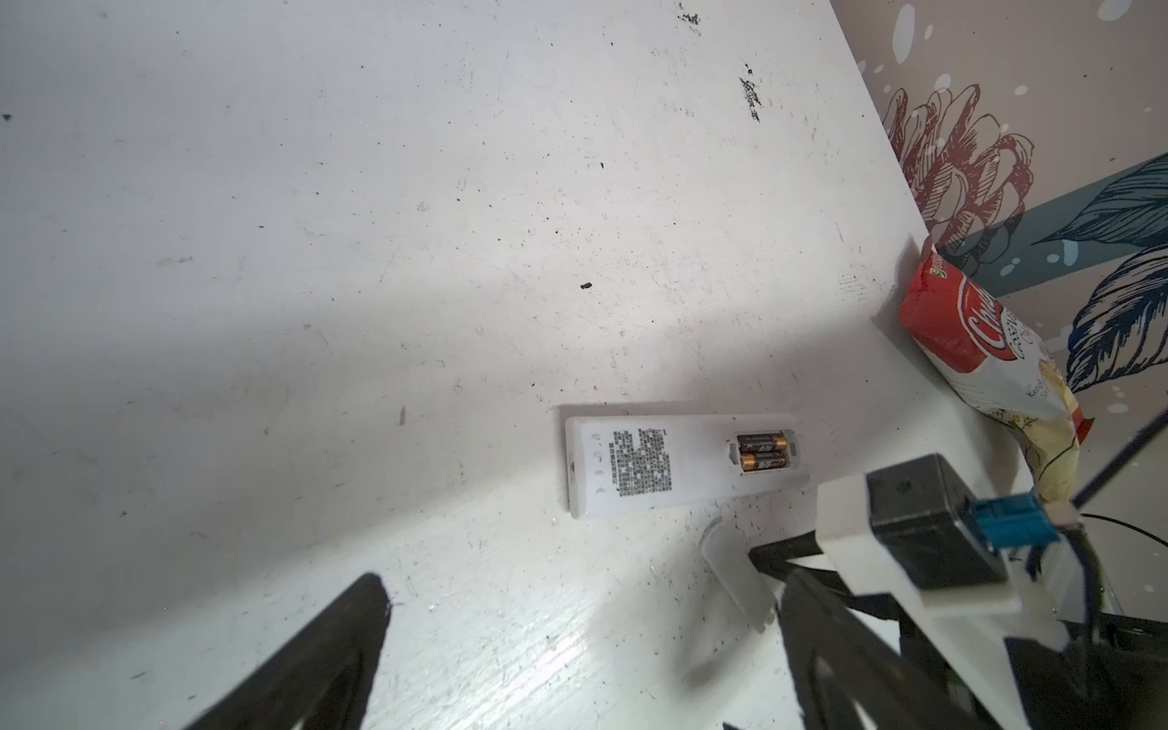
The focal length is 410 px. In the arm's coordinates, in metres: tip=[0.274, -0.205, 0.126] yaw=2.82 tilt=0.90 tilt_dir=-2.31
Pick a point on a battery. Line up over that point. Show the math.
Battery: pixel (756, 442)
Where the gripper would land: (461, 552)
Gap right in the image ≈ 0.181 m
Gap up in the image ≈ 0.055 m
Image right, in the arm's axes = (cos(yaw), sin(yaw)) = (cos(2.82), sin(2.82)) = (-0.949, 0.316)
Image up, in the arm's axes = (-sin(yaw), cos(yaw)) = (-0.316, -0.949)
Move = gap right × image right + gap up × image up = 0.181 × (-0.949, 0.316) + 0.055 × (-0.316, -0.949) = (-0.189, 0.005) m
Target = tip + move = (0.274, -0.205) + (-0.189, 0.005) = (0.085, -0.200) m
Distance to move = √((-0.189)² + 0.005²) = 0.189 m
Lined up already (within 0.02 m)? 0.189 ≥ 0.02, so no
